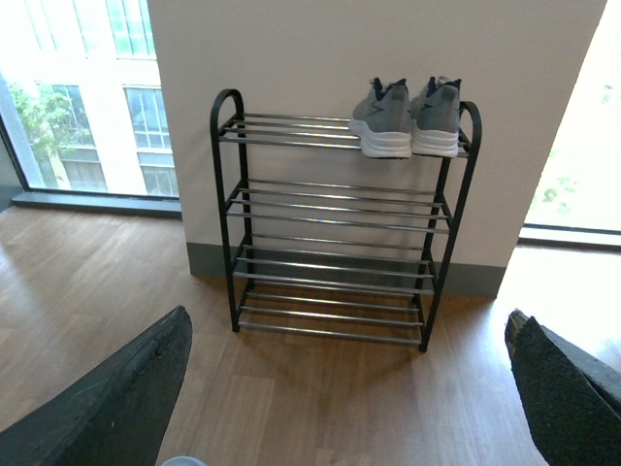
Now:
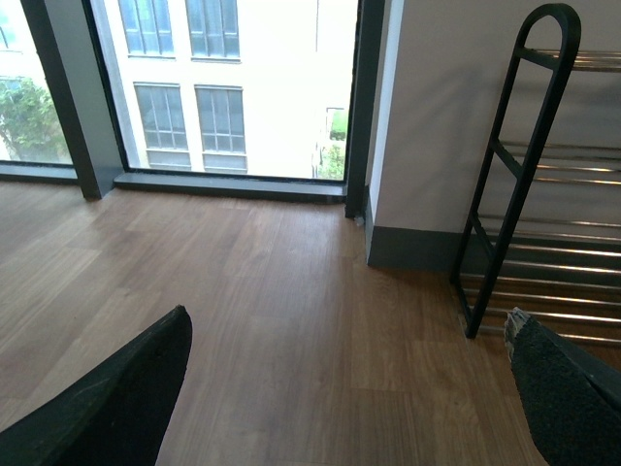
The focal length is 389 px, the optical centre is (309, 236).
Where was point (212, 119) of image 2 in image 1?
hidden
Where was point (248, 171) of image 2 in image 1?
hidden
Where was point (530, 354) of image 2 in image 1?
on the gripper
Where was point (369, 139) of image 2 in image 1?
hidden
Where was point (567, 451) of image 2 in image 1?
on the gripper
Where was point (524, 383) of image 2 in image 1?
on the gripper
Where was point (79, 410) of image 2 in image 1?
on the gripper
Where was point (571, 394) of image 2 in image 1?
on the gripper
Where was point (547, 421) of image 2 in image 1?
on the gripper
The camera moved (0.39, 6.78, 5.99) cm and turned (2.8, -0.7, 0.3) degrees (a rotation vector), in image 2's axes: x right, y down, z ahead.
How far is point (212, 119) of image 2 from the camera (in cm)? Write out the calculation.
In image 1: hidden, so can't triangulate
Estimated depth ~ 138.2 cm
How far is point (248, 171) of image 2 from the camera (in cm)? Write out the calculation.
In image 1: hidden, so can't triangulate
Estimated depth ~ 146.3 cm
